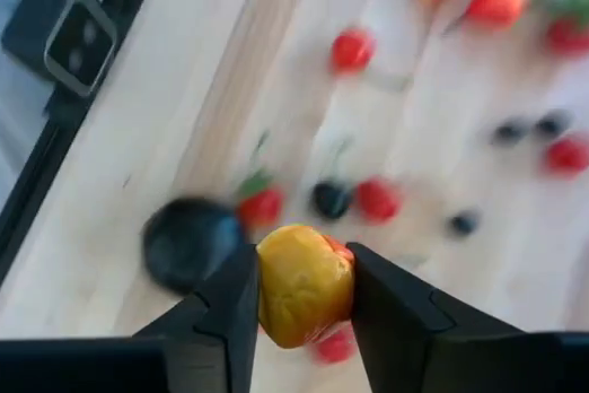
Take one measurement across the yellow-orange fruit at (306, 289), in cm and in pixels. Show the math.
Physical size ≈ 3.1 cm
Endpoints: (304, 226), (308, 342)
Size in the image = √((308 − 304)² + (342 − 226)²) = 116 px
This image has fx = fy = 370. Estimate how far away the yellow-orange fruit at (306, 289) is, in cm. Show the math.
Depth = focal length × physical size / size in the image = 370 × 3.1 / 116 = 9.9 cm
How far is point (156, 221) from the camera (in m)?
0.179
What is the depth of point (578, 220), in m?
0.226
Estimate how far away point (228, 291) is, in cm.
7.5
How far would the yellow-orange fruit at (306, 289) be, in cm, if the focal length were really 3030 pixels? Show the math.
Depth = focal length × physical size / size in the image = 3030 × 3.1 / 116 = 81.0 cm
